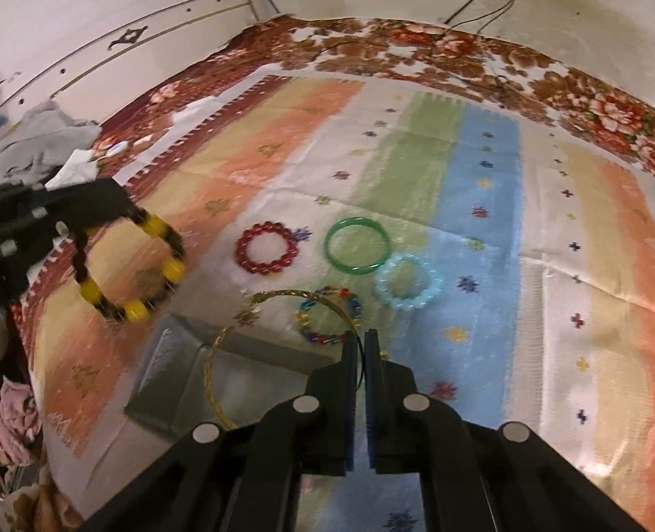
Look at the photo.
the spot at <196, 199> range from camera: 41.7 centimetres
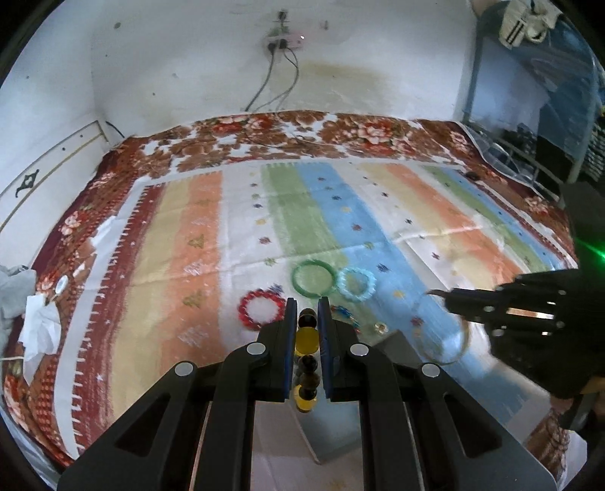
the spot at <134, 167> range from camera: 67.9 centimetres
